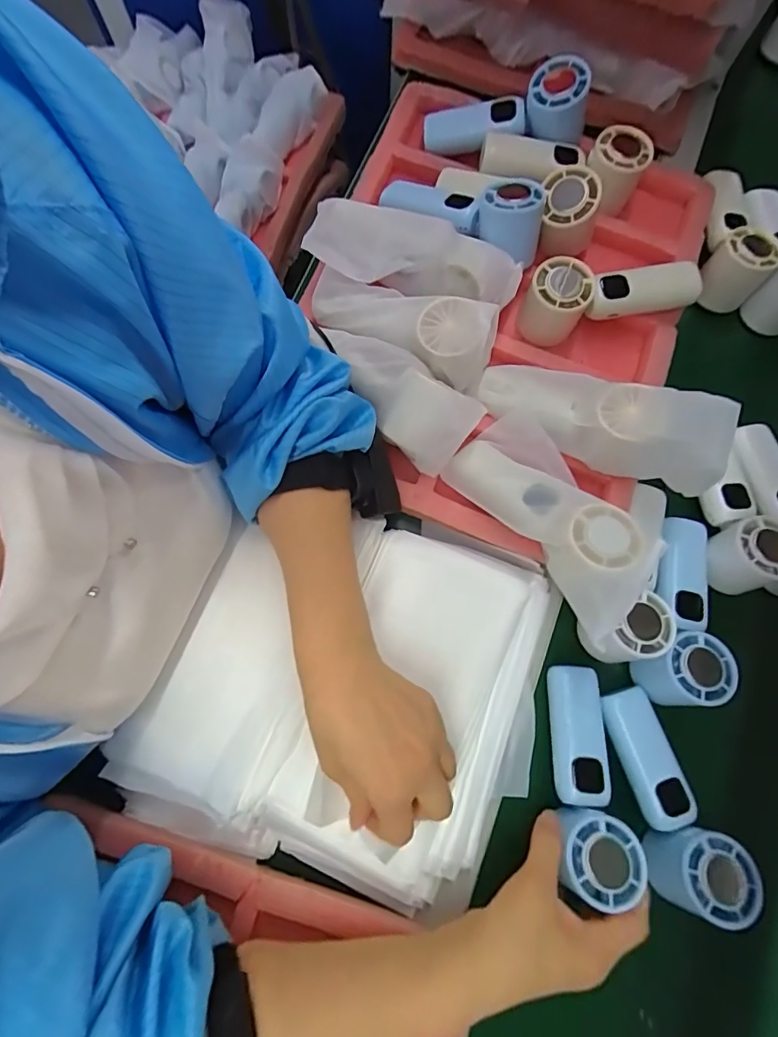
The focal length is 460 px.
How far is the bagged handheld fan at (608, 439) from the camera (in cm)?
38.1
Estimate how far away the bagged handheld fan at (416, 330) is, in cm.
38.7
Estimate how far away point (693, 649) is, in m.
0.369
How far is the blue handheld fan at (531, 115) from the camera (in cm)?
45.4
